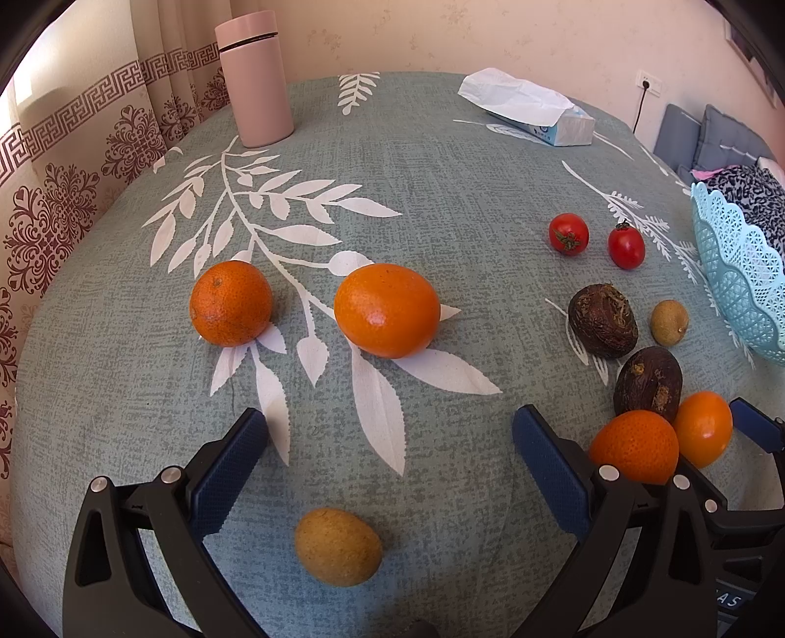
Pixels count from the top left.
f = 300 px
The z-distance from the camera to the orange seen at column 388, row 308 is 107 mm.
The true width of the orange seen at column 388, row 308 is 40 mm.
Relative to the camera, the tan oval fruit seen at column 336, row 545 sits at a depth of 65 mm.
